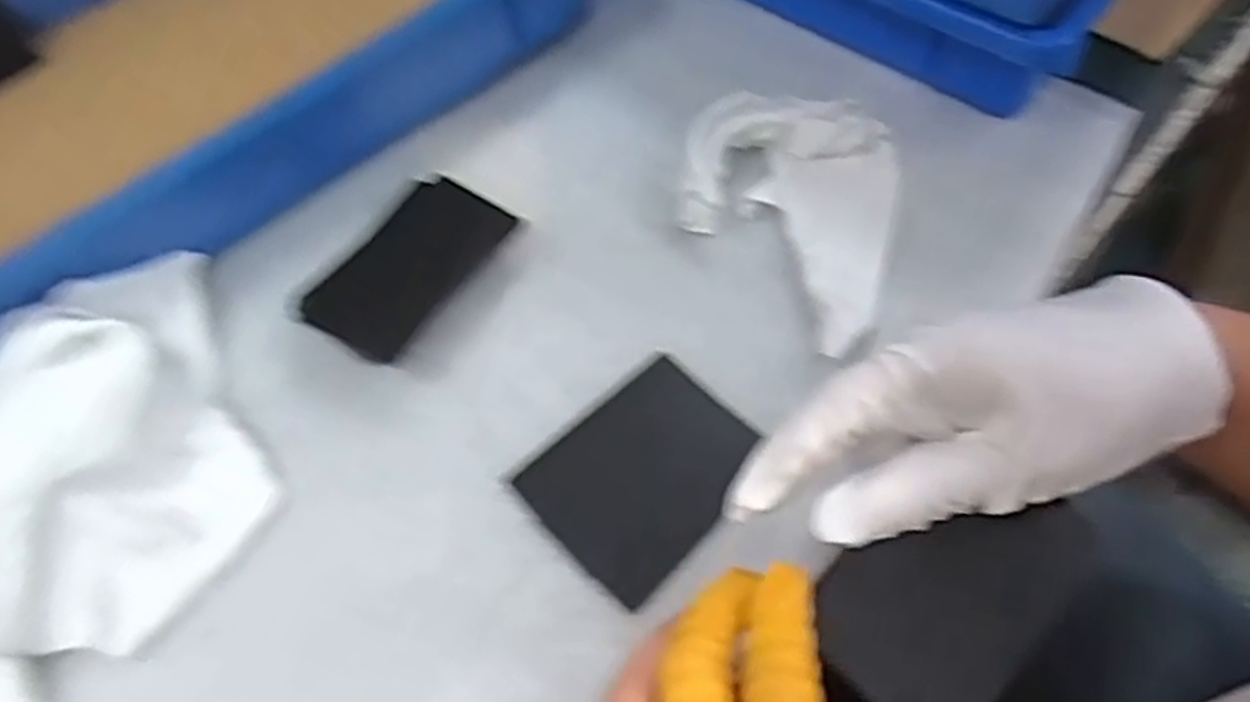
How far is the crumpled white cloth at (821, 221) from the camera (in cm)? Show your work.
Opposite edges: (828, 102), (830, 359)
True size ≈ 11.8 cm
Size in the image = √((830 - 828)² + (359 - 102)²) = 257 px
Focal length ≈ 910 px
Distance = focal length × true size / size in the image = 910 × 11.8 / 257 = 41.8 cm
